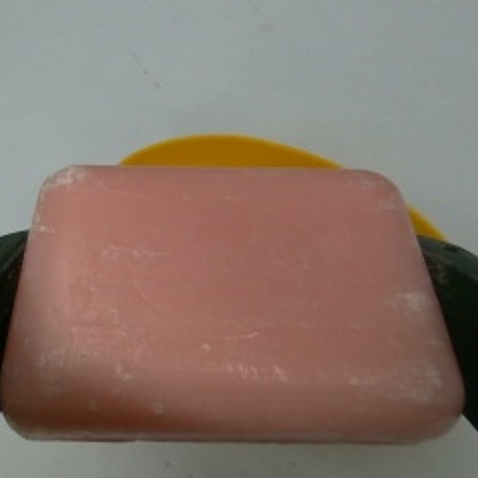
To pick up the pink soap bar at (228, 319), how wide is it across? About 49 mm across.
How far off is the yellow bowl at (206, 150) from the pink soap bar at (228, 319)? approx 98 mm
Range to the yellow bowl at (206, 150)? Roughly 158 mm from the viewpoint.
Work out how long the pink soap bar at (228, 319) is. Somewhere around 73 mm.
